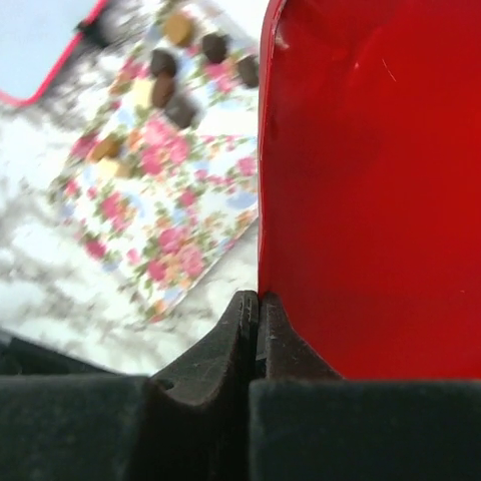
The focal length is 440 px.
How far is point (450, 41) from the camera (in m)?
0.16
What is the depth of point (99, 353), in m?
0.55
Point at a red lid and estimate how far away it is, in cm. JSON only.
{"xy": [464, 117], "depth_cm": 17.0}
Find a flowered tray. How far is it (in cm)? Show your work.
Position in the image: (160, 204)
Edge pixels: (109, 273), (251, 41)
Size in pixels = √((251 − 109)² + (273 − 41)²) = 272 px
True size ≈ 30.3 cm
Depth = focal length × true size / size in pixels = 440 × 30.3 / 272 = 49.0 cm
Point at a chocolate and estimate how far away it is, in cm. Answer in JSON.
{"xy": [213, 42], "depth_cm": 40.8}
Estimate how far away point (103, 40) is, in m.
0.46
